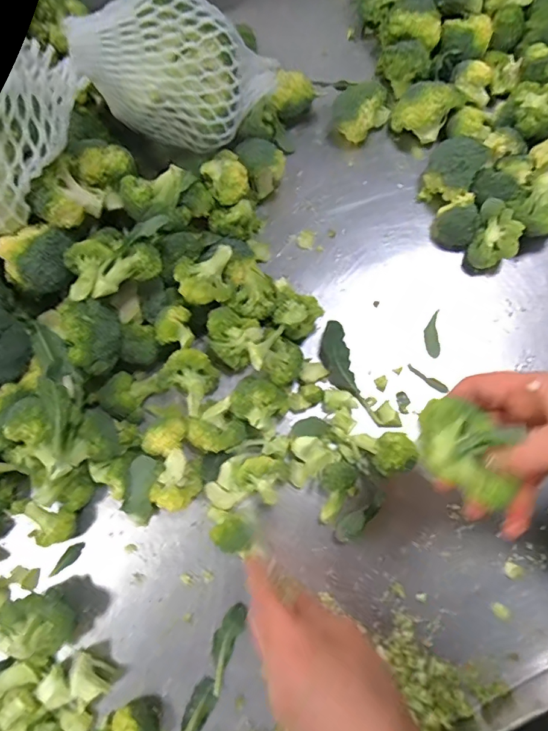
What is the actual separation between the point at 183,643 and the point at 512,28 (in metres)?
0.688

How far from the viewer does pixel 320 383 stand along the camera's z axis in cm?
43.7

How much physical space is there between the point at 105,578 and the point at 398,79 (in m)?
0.575

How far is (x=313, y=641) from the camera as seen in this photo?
0.944ft

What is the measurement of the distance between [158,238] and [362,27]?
0.354m

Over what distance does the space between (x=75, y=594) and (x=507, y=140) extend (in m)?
0.596

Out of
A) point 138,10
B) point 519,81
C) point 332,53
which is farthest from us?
point 332,53

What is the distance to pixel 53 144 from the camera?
1.107 feet

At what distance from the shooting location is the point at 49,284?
0.384m

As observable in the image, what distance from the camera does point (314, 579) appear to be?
1.325 ft

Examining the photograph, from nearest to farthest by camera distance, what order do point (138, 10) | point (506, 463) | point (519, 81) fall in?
point (506, 463) < point (138, 10) < point (519, 81)

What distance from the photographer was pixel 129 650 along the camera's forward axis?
403mm

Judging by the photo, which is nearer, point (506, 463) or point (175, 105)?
point (506, 463)

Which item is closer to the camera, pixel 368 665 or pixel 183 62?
pixel 368 665

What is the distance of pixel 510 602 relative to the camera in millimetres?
391

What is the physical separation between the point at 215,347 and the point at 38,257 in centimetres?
15.9

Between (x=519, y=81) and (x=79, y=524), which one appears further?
(x=519, y=81)

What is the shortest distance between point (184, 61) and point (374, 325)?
11.17 inches

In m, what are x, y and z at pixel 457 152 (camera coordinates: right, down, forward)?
(0.176, -0.204, 0.434)

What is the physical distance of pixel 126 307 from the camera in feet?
1.386

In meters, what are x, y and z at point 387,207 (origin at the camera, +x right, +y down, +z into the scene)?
(0.120, -0.168, 0.483)

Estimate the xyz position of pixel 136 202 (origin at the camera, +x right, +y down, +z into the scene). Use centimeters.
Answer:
(-11.5, -13.7, 38.8)

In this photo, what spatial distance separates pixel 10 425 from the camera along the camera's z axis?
14.10 inches
